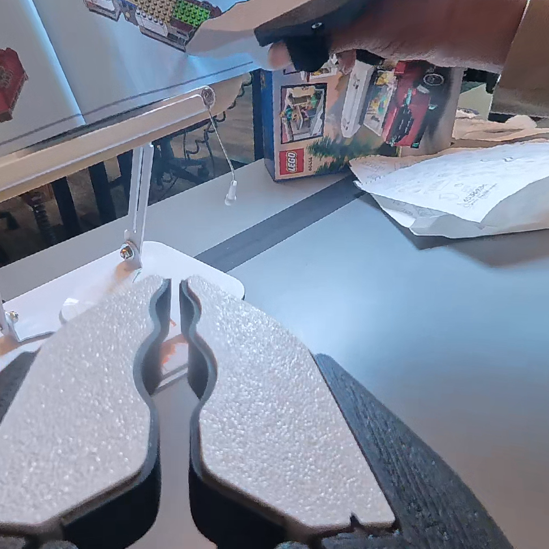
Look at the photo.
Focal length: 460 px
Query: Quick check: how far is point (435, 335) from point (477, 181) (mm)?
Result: 183 mm
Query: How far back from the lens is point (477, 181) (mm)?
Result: 470 mm
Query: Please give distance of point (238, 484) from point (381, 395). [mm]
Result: 250 mm
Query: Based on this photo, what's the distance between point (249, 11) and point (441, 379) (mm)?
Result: 261 mm
